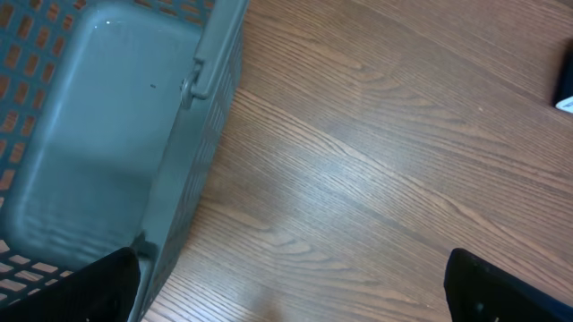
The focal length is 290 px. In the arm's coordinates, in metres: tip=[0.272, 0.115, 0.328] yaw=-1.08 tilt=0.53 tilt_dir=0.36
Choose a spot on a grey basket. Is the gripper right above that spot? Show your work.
Grey basket: pixel (107, 134)
Going straight down, the gripper lands at: (269, 199)
Gap right in the picture ≈ -0.229 m
Gap up in the picture ≈ 0.091 m
Picture right, in the arm's axes = (cos(yaw), sin(yaw)) = (cos(-1.08), sin(-1.08)) = (0.471, -0.882)
Picture up, in the arm's axes = (-sin(yaw), cos(yaw)) = (0.882, 0.471)
Move = gap right × picture right + gap up × picture up = -0.229 × (0.471, -0.882) + 0.091 × (0.882, 0.471) = (-0.028, 0.245) m
Goal = tip + move = (0.272, 0.115) + (-0.028, 0.245) = (0.244, 0.360) m
Length of the move = √((-0.028)² + 0.245²) = 0.247 m
Lined up (within 0.02 m)? 0.247 ≥ 0.02, so no
